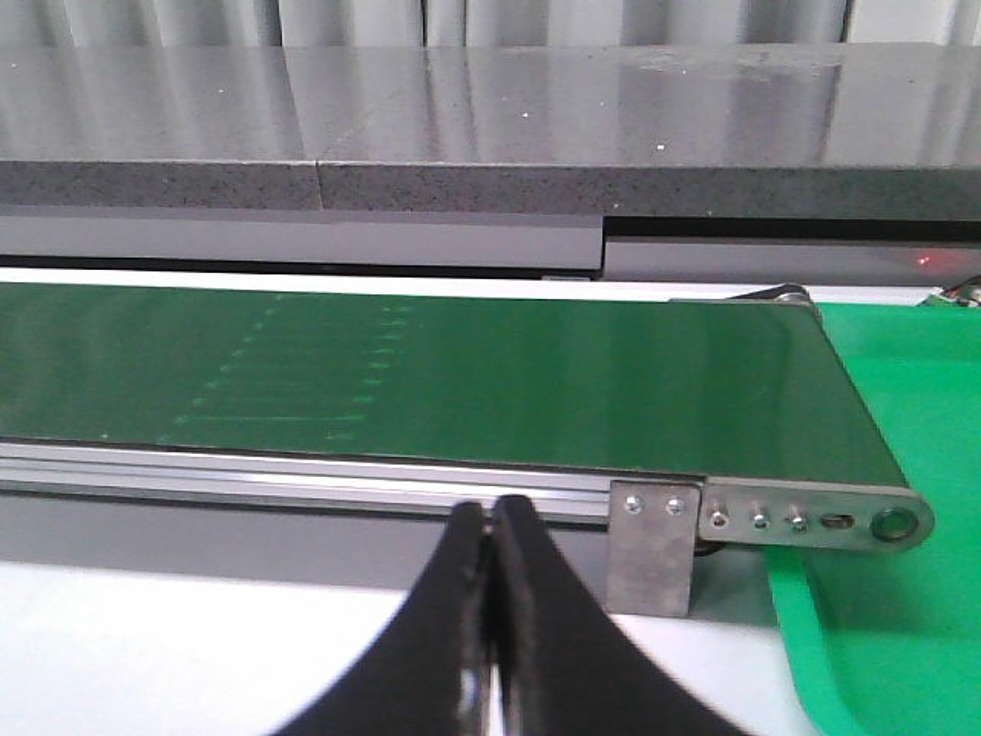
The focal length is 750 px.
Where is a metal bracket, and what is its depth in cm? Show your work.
Pixel: (652, 514)
Endpoints: (609, 547), (693, 550)
Span in the image = √((693 − 609)² + (550 − 547)²) = 84 px
Physical span ≈ 3.2 cm
Distance = focal length × physical span ÷ span in the image = 750 × 3.2 ÷ 84 = 28.6 cm
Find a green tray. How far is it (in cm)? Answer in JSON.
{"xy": [880, 627], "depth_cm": 30.2}
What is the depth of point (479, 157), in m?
0.583
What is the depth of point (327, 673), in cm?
29.5
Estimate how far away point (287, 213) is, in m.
0.606
